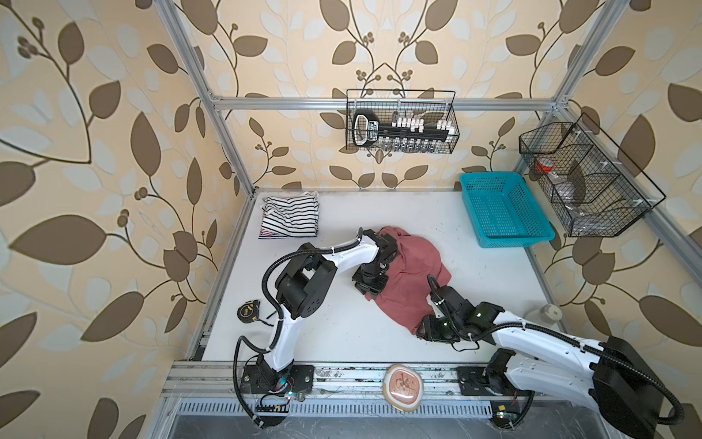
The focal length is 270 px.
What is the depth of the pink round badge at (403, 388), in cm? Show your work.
Edge pixels: (383, 388), (423, 388)
Real size ~ 10.8 cm
Size in pixels = 423 - 383 = 40 px
Depth = focal length * real size / size in pixels = 270 * 10.8 / 40 = 72.9 cm
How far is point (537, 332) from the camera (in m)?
0.520
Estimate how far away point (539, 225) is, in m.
1.003
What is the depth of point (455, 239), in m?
1.071
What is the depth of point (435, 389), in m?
0.743
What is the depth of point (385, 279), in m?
0.837
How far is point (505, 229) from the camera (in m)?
1.089
